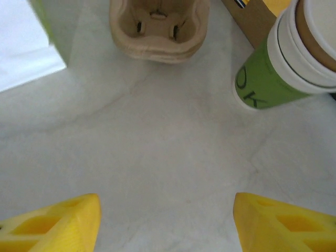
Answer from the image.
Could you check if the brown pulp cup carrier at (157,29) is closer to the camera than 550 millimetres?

Yes

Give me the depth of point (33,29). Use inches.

7

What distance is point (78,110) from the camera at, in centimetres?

25

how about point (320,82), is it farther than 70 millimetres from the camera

Yes

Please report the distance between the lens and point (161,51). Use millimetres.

212

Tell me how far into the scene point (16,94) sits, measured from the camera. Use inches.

9

